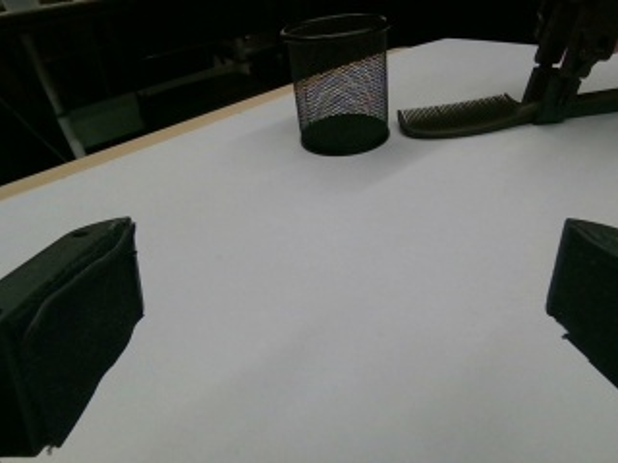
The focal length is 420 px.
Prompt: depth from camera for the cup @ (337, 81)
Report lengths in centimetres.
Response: 33.9 centimetres.

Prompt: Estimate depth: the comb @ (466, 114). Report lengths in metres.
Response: 0.389 metres.

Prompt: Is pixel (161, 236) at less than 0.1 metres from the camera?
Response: No.

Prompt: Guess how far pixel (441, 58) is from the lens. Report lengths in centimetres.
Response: 60.9 centimetres.

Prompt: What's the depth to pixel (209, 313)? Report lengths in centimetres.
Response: 22.9 centimetres.

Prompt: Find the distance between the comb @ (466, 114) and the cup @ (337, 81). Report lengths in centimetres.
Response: 13.5 centimetres.

